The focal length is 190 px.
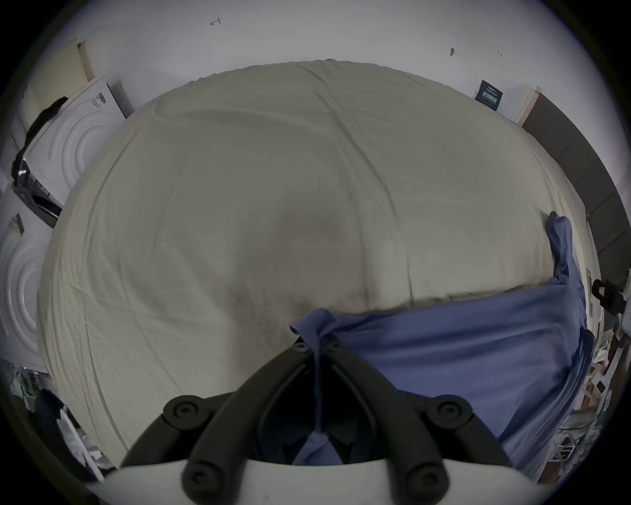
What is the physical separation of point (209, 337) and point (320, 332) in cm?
7.6

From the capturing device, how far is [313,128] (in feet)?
0.61

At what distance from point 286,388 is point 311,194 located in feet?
0.44

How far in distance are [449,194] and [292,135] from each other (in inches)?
7.08

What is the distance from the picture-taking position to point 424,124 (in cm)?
21.1

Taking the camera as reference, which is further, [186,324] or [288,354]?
[186,324]

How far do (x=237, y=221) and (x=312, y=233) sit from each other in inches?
2.37

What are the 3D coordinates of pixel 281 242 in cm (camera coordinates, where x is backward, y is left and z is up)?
(-13.1, 2.4, 0.8)

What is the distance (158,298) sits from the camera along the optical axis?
11.4cm

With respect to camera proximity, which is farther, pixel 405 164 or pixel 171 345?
pixel 405 164

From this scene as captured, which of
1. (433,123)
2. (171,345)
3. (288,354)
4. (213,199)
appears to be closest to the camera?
(288,354)

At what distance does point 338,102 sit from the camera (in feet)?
0.73

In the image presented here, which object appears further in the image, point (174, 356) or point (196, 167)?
point (196, 167)

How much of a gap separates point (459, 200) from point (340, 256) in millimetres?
145

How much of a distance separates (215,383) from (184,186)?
0.18 m

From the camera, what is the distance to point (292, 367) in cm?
7.1

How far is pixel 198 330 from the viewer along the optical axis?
10.6cm

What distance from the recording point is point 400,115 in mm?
216

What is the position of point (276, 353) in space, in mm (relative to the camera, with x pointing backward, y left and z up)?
(-103, 24, -61)

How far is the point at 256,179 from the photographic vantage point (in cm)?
15.4

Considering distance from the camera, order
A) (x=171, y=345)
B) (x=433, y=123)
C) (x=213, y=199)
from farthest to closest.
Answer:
1. (x=433, y=123)
2. (x=213, y=199)
3. (x=171, y=345)

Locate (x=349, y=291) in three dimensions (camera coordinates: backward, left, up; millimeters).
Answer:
(-118, -22, -25)

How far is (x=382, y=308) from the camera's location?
4.49 inches
